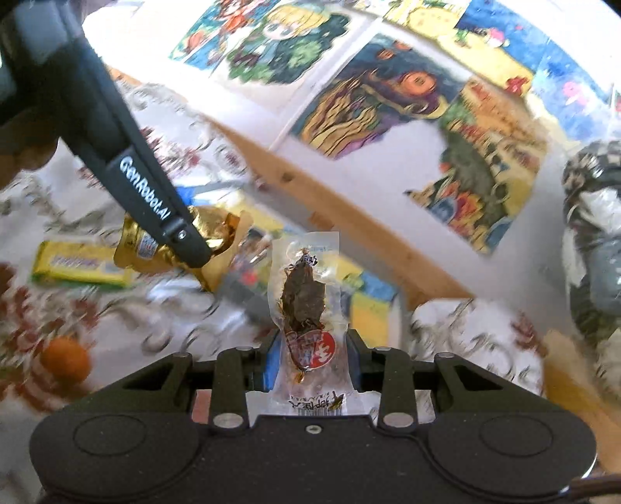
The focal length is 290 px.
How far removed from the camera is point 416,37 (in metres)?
0.517

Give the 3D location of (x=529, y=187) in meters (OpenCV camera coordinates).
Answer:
(0.490, -0.180, 0.507)

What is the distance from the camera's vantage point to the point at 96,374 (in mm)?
159

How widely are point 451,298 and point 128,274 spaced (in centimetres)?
51.7

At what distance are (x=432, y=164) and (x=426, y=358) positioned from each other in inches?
16.63

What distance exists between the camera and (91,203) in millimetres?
262

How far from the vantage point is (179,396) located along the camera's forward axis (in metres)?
0.065

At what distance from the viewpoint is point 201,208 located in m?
0.180

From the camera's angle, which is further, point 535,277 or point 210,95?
point 210,95

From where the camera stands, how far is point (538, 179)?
0.499 metres

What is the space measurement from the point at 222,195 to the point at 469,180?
49.7cm

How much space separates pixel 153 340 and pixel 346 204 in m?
0.418

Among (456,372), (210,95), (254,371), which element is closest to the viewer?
(456,372)

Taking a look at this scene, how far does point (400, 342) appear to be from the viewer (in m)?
0.335

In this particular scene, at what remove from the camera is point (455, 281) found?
50.5 cm

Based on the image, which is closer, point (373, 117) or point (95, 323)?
point (95, 323)

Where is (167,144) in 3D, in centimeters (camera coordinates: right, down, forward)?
(-23.1, -19.3, 38.4)

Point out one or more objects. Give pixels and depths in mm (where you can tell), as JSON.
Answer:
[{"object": "orange round snack", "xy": [64, 359]}, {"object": "yellow snack bar", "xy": [78, 266], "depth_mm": 202}]
